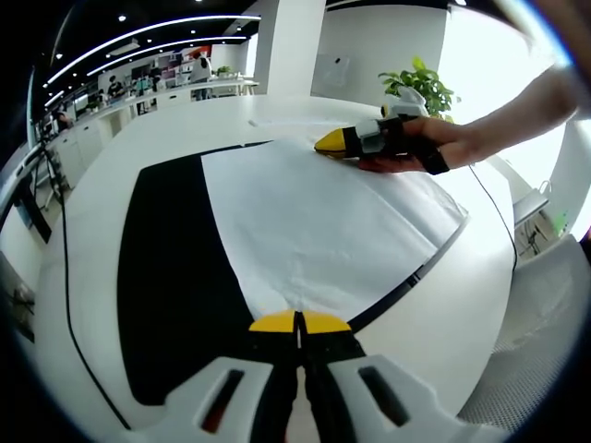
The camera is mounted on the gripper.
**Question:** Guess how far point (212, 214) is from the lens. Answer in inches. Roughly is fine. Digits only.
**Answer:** 7

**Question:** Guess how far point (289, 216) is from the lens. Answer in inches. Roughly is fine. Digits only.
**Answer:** 7

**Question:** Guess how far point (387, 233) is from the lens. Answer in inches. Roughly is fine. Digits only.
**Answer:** 7

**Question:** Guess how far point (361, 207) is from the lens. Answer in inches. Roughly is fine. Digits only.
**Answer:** 8

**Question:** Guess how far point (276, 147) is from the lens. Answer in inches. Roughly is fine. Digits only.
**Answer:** 12

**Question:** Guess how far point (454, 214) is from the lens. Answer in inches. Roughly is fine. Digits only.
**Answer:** 9

